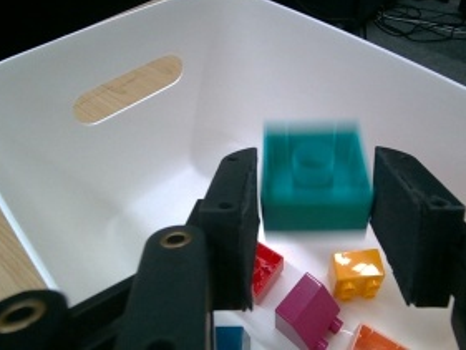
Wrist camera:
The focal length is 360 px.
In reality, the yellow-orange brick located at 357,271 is 33 mm wide.
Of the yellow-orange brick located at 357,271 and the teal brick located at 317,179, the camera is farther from the yellow-orange brick.
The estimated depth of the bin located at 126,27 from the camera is 227 mm.
